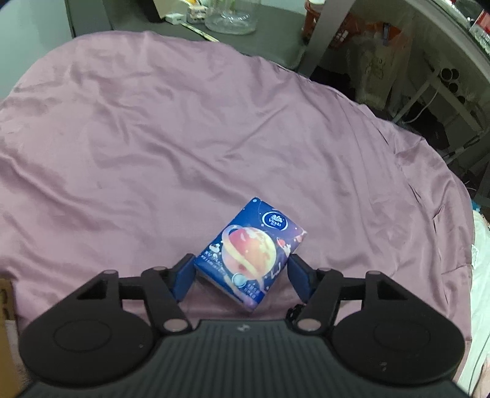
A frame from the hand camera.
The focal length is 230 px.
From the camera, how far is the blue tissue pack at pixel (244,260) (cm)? 14.5cm
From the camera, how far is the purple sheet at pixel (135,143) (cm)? 20.2cm
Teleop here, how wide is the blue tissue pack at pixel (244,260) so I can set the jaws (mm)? 47mm
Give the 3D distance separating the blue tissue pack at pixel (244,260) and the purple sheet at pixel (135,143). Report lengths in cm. 15.6cm
